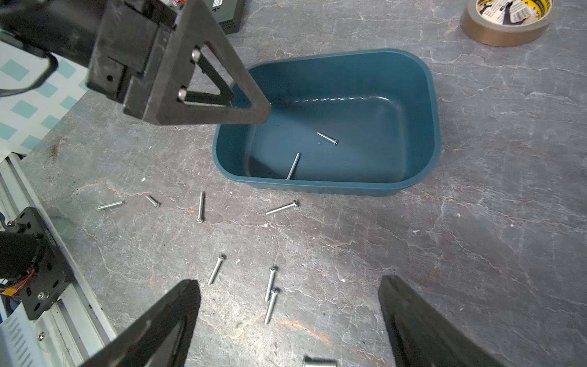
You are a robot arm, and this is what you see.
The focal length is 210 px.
How much do the fingers need to go left or right to get in line with the screw at (221, 256), in metres?
Answer:
0.090 m to the left
If the end effector travels 0.3 m straight along where it's pointed, does it stop short of the screw at (221, 256)? Return a boolean.
Answer:
false
